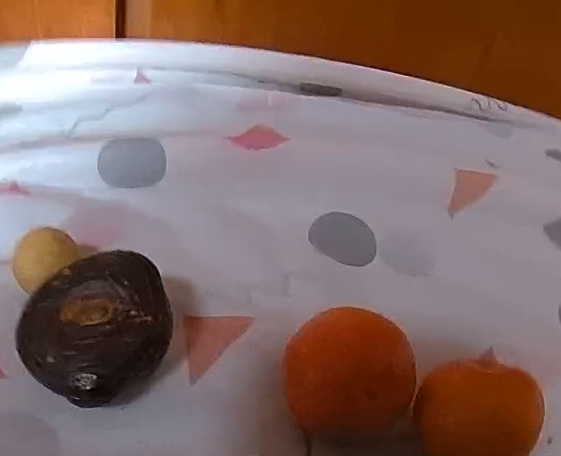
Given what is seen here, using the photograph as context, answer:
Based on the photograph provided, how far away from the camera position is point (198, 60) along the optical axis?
347mm

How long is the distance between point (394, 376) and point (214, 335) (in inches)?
2.59

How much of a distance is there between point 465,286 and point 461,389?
0.094 m

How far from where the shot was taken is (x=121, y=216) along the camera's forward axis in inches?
8.40

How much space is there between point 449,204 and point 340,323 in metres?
0.141

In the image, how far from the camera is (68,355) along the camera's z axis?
0.427 feet

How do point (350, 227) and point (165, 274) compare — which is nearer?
point (165, 274)

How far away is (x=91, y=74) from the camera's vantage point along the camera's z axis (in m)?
0.335

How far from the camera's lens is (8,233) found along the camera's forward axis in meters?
0.191

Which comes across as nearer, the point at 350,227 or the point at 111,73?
the point at 350,227

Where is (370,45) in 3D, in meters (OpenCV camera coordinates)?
(0.067, -0.142, 0.376)

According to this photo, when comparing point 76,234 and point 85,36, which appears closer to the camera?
point 76,234

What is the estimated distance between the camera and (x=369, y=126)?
1.073ft

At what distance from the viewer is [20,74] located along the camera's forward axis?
12.51 inches

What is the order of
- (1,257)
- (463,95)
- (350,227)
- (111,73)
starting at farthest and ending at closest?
(463,95), (111,73), (350,227), (1,257)

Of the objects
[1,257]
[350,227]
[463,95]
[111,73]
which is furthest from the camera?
[463,95]

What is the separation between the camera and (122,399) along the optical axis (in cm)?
14.2

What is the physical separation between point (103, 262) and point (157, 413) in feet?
0.159

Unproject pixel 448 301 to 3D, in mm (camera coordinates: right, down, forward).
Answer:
(71, 29, 212)

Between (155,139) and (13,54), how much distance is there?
167mm

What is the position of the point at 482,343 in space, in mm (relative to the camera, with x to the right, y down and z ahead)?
(82, 43, 196)

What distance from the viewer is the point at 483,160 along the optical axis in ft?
1.094

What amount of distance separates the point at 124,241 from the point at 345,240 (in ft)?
0.311
